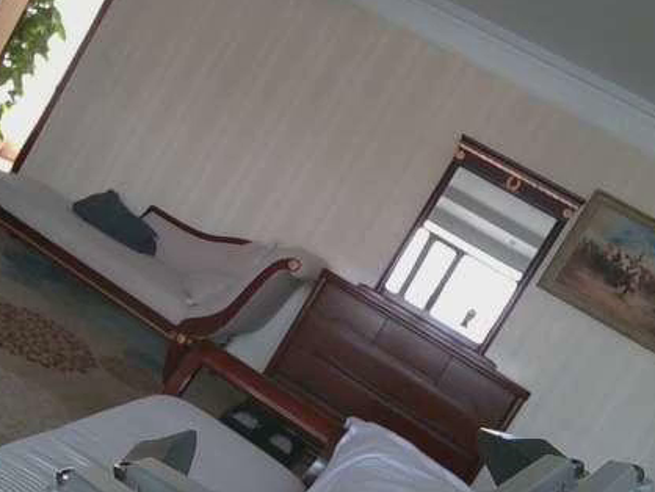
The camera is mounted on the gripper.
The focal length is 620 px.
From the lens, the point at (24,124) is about 4.27 meters away.
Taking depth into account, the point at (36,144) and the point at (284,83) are 1.59 meters apart.
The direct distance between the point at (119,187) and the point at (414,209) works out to 1.76 meters.
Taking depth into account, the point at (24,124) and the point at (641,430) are 4.27 meters apart.
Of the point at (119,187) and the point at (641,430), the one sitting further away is the point at (119,187).
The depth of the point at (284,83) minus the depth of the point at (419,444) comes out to 0.76 meters.
